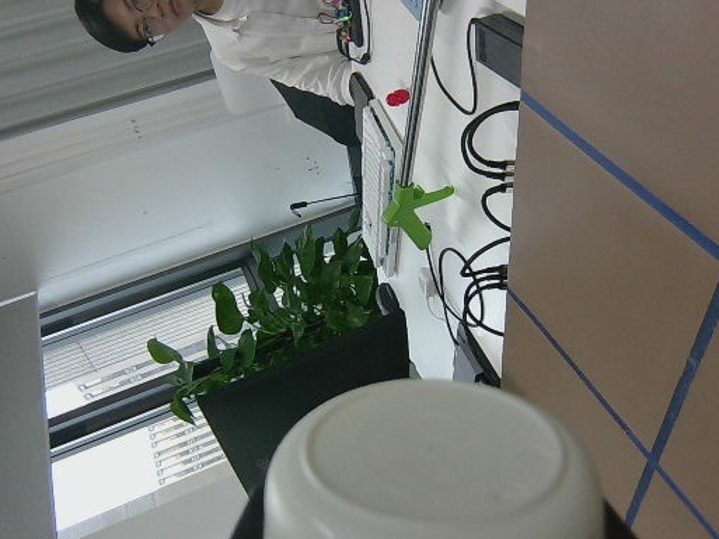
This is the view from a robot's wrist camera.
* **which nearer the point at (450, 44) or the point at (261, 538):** point at (261, 538)
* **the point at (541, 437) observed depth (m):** 0.121
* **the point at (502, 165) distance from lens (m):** 0.700
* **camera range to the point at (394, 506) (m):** 0.107
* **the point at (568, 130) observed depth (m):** 0.509
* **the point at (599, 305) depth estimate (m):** 0.557
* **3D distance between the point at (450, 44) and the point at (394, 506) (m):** 0.780
